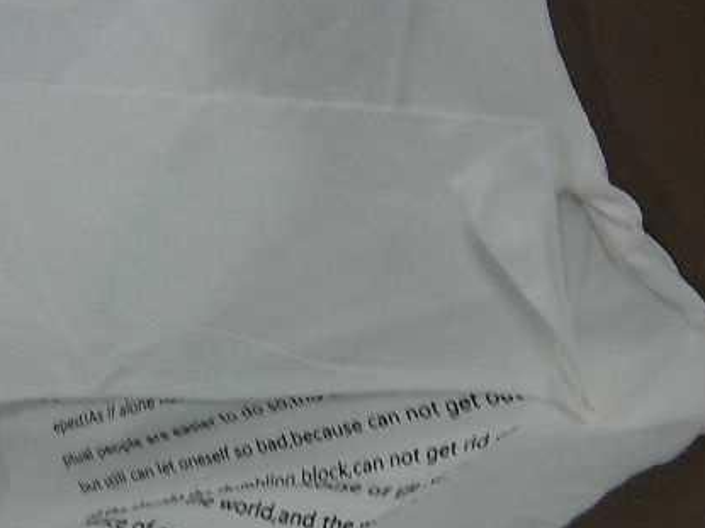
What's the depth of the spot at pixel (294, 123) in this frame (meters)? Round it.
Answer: About 0.41 meters.
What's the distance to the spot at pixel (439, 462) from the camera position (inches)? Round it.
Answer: About 17 inches.
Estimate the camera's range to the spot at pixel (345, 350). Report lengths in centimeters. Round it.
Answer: About 43 centimeters.
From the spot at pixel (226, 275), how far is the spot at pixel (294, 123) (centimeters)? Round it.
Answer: About 10 centimeters.
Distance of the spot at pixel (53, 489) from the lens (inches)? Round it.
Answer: About 21 inches.
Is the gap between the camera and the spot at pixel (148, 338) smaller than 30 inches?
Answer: Yes.
